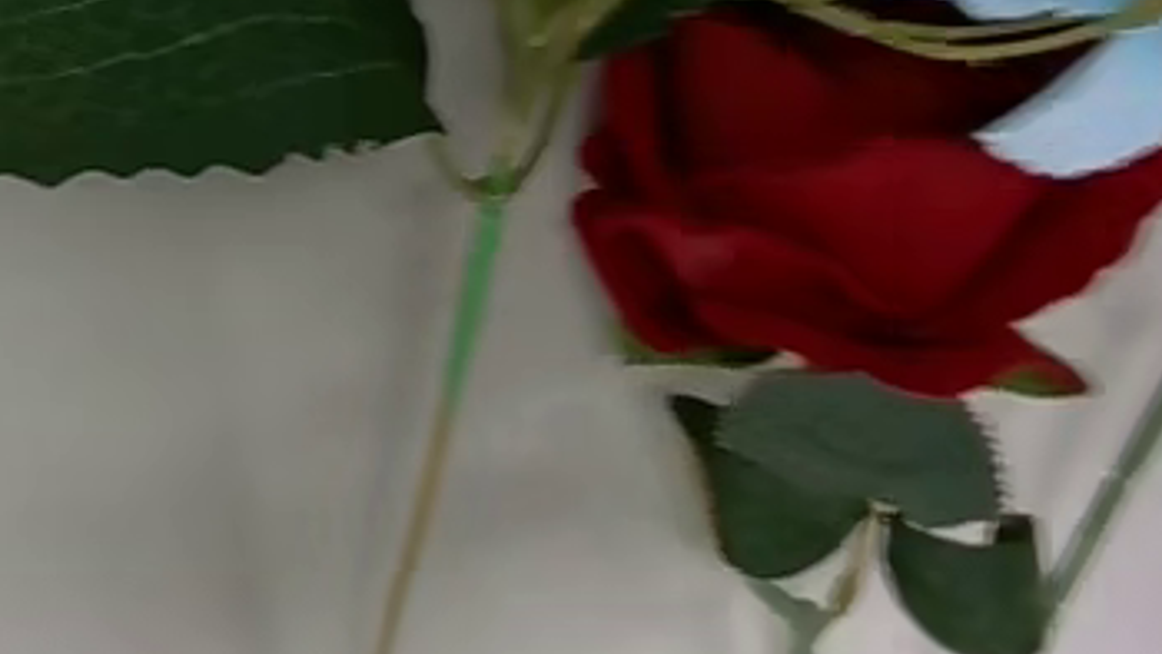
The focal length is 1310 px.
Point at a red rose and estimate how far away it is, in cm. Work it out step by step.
Location: (732, 170)
Endpoints: (587, 160), (1127, 250)
Apparent size = √((1127 - 587)² + (250 - 160)²) = 547 px
Actual size ≈ 8.0 cm
Depth = focal length · actual size / apparent size = 1310 · 8.0 / 547 = 19.2 cm
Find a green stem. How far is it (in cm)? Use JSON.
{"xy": [396, 605], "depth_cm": 24.0}
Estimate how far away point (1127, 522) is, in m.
0.318
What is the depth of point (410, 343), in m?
0.221
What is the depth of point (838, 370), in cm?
18.2
